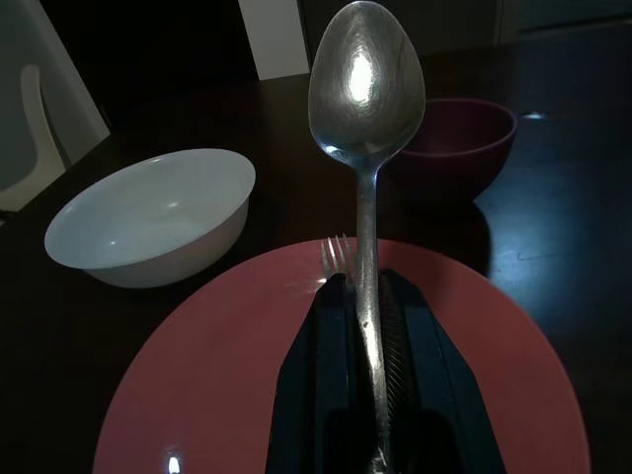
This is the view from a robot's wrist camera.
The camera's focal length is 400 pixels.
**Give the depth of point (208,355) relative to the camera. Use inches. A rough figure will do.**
approx. 8 inches

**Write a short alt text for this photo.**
A gripper with a metal spoon above a reddish-pink plate, with a fork and two bowls on a dark table.

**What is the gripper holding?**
The gripper appears to be holding a metal spoon.

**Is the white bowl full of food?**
No, the white bowl looks empty.

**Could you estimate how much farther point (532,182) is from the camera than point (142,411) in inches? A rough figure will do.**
approx. 5 inches

